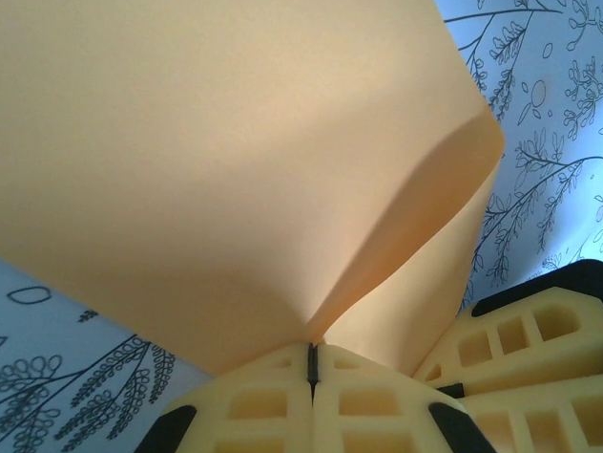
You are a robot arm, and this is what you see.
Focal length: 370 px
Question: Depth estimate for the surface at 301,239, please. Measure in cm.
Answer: 8.5 centimetres

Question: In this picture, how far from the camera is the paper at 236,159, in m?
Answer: 0.073 metres

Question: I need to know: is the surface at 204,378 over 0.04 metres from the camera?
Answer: yes

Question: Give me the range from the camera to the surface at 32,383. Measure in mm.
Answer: 63 millimetres

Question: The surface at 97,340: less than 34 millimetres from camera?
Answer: no

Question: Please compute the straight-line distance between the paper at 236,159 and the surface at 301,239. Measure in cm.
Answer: 2.4 centimetres

